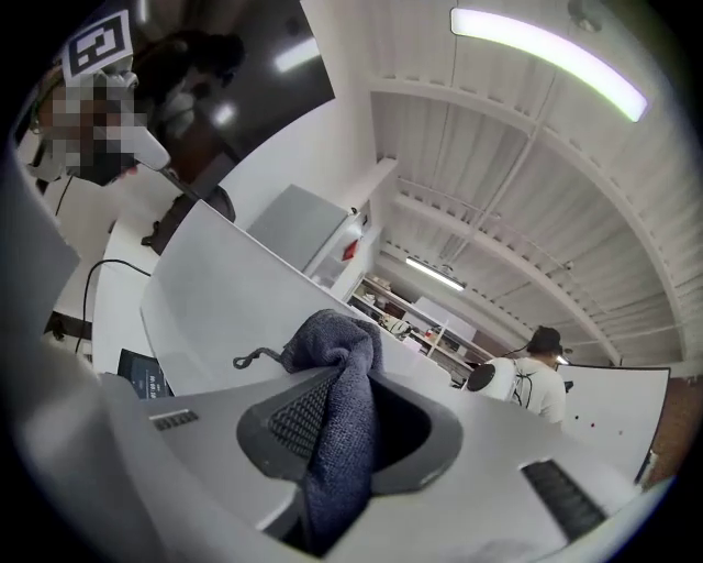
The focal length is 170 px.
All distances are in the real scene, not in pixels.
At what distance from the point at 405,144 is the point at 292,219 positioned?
5.606 ft

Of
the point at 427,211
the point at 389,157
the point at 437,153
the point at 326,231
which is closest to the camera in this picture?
the point at 326,231

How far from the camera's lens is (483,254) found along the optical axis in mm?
2197

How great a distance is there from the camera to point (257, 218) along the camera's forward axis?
0.96 metres

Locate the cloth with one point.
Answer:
[339, 361]

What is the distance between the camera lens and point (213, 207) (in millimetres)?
529

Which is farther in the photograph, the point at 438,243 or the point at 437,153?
the point at 438,243

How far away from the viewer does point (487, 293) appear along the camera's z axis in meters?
2.89

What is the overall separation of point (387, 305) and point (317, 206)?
10.858 ft

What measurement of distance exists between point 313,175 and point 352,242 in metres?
0.68

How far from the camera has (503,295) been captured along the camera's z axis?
2565 mm

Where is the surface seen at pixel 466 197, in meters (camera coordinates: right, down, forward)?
(1.417, -1.070, 1.700)

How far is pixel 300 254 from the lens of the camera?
2.901ft

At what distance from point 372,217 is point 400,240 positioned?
1.54 meters

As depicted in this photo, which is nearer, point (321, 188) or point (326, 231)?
point (326, 231)

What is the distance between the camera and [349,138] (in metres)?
1.24

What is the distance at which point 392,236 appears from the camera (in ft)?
11.32

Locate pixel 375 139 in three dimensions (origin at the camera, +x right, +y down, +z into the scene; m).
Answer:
(0.251, -1.620, 1.514)
